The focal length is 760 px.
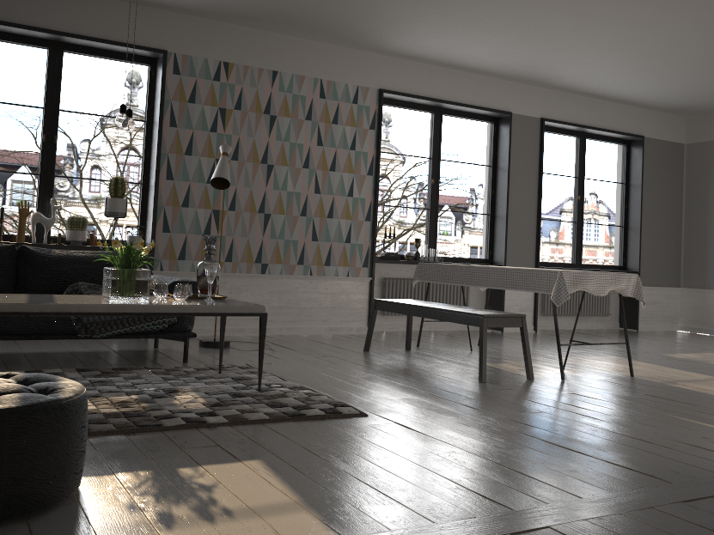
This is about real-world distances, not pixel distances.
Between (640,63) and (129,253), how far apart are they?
589 centimetres

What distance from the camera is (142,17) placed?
688cm

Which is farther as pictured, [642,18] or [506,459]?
[642,18]

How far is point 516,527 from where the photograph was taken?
2387mm

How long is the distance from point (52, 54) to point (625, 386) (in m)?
5.49

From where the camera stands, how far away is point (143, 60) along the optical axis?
7093mm

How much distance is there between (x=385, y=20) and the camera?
6862 mm

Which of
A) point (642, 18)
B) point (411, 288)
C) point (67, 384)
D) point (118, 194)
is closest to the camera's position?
point (67, 384)

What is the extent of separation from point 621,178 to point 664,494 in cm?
811

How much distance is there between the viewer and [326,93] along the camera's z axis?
25.5ft

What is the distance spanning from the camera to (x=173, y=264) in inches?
280

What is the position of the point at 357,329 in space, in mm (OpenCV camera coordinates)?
(12, 644, 8036)

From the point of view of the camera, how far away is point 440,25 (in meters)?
6.91

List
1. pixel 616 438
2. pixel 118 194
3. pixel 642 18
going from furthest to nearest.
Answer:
1. pixel 118 194
2. pixel 642 18
3. pixel 616 438

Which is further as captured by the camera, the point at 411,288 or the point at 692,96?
the point at 692,96

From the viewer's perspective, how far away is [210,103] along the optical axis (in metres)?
7.21

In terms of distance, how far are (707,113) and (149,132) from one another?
24.3 feet

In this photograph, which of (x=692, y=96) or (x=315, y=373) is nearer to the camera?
(x=315, y=373)

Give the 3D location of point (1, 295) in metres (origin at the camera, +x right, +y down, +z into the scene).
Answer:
(-1.93, 0.15, 4.23)

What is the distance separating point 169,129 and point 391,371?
321cm

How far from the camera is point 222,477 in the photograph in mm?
2811

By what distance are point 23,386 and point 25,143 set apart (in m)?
35.8

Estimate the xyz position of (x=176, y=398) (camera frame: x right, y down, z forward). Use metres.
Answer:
(-0.95, 0.69, 4.11)
